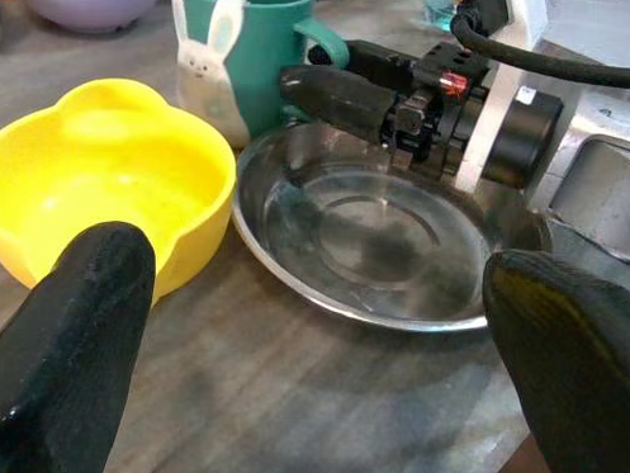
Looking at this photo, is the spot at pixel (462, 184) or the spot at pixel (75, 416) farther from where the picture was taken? The spot at pixel (462, 184)
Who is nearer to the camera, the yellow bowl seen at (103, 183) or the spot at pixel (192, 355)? The spot at pixel (192, 355)
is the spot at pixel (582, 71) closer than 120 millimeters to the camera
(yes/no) No
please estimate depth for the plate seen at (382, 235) About 290 millimeters
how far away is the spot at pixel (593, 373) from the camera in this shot About 71 millimeters
